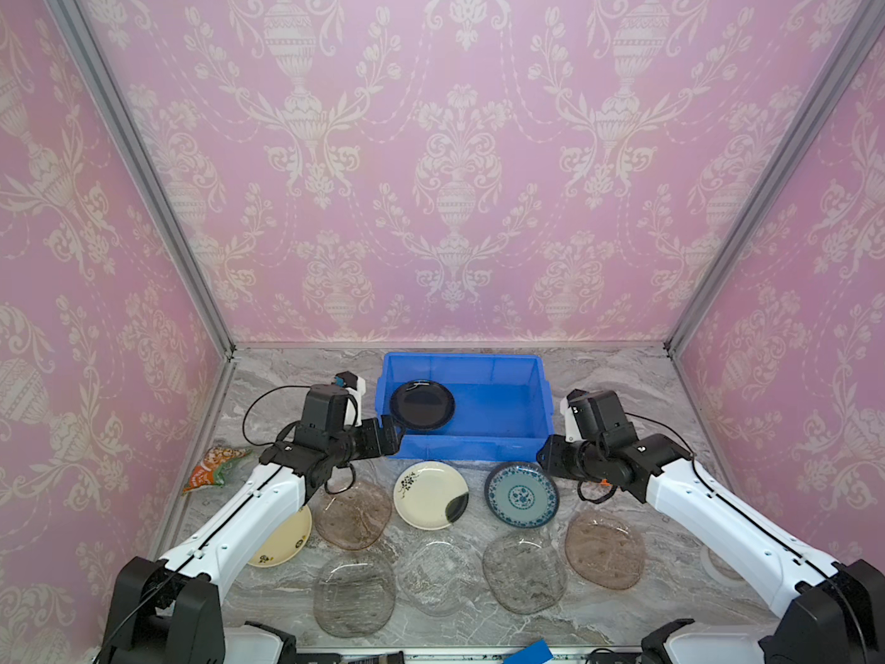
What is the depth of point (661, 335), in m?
1.26
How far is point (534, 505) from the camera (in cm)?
94.7
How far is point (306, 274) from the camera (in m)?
1.11
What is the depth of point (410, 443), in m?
1.02
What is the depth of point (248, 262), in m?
1.08
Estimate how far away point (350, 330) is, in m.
1.24
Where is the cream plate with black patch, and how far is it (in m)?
(431, 495), 0.960 m
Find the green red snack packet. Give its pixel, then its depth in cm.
(216, 464), 98.9 cm
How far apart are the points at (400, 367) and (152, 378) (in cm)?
52.8
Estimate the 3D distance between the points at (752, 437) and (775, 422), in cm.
6.9
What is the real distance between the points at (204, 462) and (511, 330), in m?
0.80
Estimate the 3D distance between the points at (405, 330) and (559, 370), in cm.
41.2
